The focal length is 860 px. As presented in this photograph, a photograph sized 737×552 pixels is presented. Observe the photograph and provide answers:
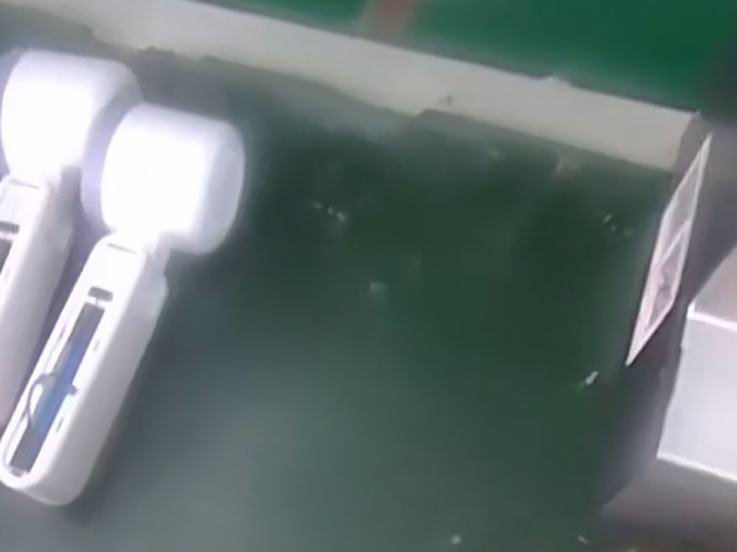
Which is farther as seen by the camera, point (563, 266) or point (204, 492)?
point (563, 266)

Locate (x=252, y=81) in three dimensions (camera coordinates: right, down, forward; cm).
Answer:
(-5.7, -9.5, 42.1)

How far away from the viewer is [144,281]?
342 millimetres

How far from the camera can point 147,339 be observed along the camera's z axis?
34.8 cm

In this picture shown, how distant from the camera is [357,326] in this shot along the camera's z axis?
0.37m

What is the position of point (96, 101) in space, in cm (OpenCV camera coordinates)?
(-11.4, -7.4, 36.0)

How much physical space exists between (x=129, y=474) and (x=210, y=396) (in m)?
0.04

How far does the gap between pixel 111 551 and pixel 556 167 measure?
0.25m

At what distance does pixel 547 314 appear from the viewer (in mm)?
384

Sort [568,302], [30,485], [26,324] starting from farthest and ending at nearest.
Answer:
[568,302] → [26,324] → [30,485]

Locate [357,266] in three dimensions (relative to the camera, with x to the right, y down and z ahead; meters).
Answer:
(-0.005, -0.004, 0.383)

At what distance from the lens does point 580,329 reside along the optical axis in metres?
0.38

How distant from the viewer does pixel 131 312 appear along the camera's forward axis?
13.12 inches

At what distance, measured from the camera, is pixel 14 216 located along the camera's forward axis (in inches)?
13.61

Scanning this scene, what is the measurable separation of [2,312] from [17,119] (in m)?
0.08

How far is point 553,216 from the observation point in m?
0.39

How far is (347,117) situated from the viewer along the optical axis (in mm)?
408

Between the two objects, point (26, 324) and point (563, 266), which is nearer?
point (26, 324)

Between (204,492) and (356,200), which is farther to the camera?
(356,200)

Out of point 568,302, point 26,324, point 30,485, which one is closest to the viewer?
point 30,485

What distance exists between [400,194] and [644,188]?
4.32 inches

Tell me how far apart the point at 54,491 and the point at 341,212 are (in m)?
0.17

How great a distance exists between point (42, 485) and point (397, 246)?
177mm
